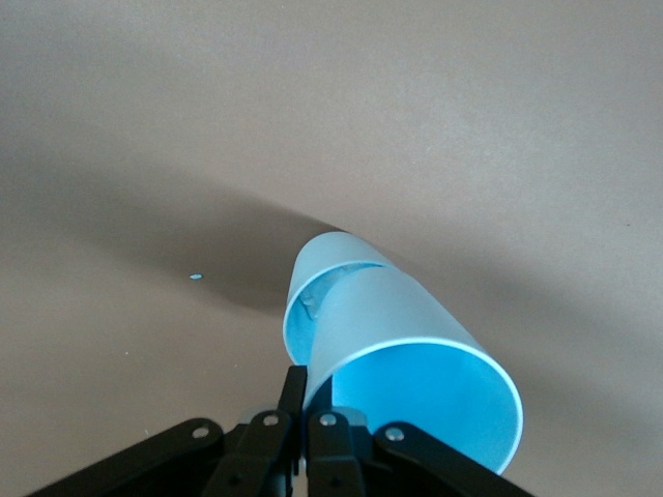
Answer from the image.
**Question:** quick q: the spot at pixel (577, 222) under 230 millimeters from the cam?
**Answer:** No

**Question:** Now find how far the spot at pixel (24, 19) is from the spot at pixel (566, 144). (in mm) No need to be exact. Leave out the unit.
**Answer:** 330

**Question:** Is the spot at pixel (561, 313) less than 200 millimeters away from where the picture was taken?
**Answer:** No

**Question:** Give the 3D distance separating the spot at pixel (442, 369) and the spot at pixel (561, 313). (in mm) No need to be exact. Leave out the unit.
**Answer:** 193

**Question:** Is the spot at pixel (614, 283) less than 470 millimeters from the camera?
**Answer:** Yes

**Question:** Which one is farther, camera-wise: the spot at pixel (566, 144) or the spot at pixel (442, 369)?
**Answer:** spot at pixel (566, 144)

**Question:** Tell me if the spot at pixel (37, 377) is nearer to the camera than 140 millimeters.
**Answer:** No

**Question:** Estimate depth: the spot at pixel (24, 19). (in mm) No need to be exact. Leave out the unit.
**Answer:** 209

